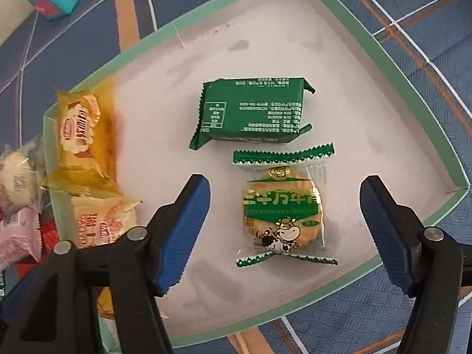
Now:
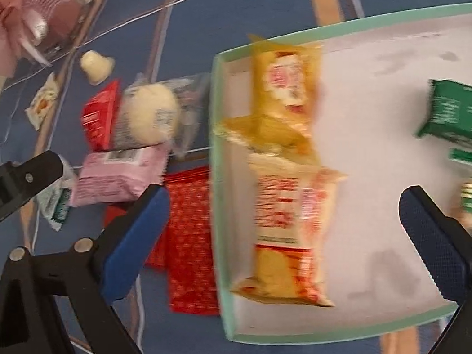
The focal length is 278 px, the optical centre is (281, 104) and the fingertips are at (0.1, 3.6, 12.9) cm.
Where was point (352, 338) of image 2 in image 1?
[197, 342]
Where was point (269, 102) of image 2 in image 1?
[64, 154]
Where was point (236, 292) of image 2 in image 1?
[102, 315]
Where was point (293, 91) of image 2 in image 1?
[79, 139]
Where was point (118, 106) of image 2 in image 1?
out of view
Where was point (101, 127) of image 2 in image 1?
out of view
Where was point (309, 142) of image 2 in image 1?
[109, 177]
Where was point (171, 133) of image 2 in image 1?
[28, 194]
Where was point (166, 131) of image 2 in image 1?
[24, 193]
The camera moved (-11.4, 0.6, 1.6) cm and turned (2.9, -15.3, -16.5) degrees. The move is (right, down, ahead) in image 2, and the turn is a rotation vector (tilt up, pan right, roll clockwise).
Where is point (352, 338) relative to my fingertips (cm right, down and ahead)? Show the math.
Match in image 1: (197, 342)
Lens distortion: too large to triangulate
Estimated depth ≈ 11.4 cm
Right of the camera ≈ 4.1 cm
Down from the camera ≈ 13.5 cm
From the fingertips = (right, down, depth) - fingertips = (4.1, 13.5, 11.4) - (0.1, 3.6, 12.9) = (4.0, 9.9, -1.5) cm
Between the fingers? no
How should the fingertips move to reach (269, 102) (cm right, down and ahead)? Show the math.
Match in image 1: (64, 154)
Lens distortion: too large to triangulate
Estimated depth ≈ 18.2 cm
Right of the camera = (x - centre x) × depth / focal length = (269 - 281) × 18.2 / 278 = -0.8 cm
Down from the camera = (y - centre y) × depth / focal length = (102 - 104) × 18.2 / 278 = -0.1 cm
From the fingertips = (right, down, depth) - fingertips = (-0.8, -0.1, 18.2) - (0.1, 3.6, 12.9) = (-0.9, -3.7, 5.3) cm
Between the fingers? no
